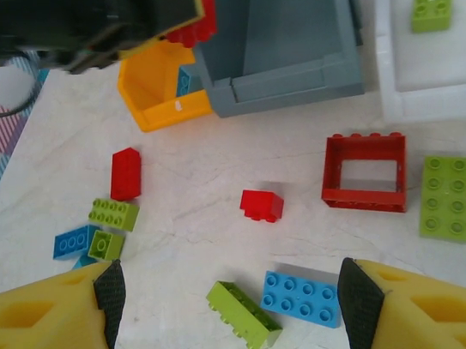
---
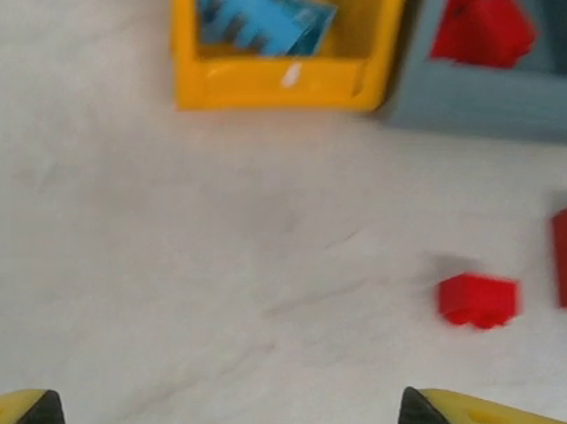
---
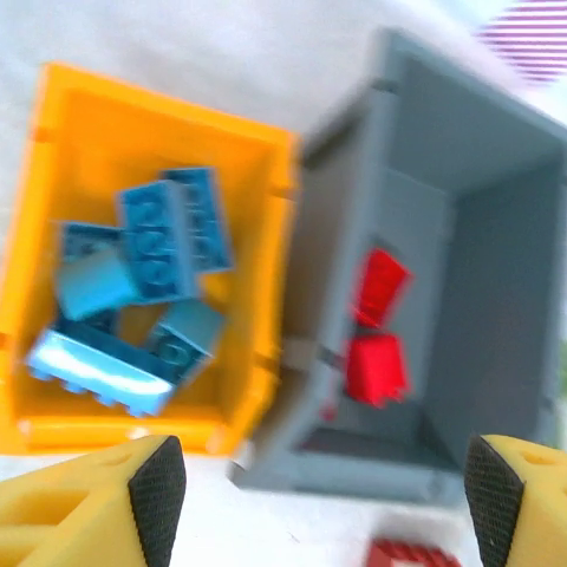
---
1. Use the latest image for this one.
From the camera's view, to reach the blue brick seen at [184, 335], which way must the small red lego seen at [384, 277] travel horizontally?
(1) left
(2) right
1
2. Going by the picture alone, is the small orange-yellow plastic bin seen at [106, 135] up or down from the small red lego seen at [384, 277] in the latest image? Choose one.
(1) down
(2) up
2
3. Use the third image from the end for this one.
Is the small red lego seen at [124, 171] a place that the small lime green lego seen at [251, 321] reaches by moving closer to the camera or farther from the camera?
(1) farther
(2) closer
1
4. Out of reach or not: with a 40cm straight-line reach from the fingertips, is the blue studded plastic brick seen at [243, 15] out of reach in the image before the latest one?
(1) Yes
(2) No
2
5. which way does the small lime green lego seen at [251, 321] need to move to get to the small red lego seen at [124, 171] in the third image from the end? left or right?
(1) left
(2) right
1
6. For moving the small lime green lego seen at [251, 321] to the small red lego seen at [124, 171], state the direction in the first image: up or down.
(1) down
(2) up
2
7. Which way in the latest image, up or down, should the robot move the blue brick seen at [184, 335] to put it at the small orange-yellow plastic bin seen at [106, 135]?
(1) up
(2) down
1
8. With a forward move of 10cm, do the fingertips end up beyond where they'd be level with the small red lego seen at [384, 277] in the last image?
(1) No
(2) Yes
1
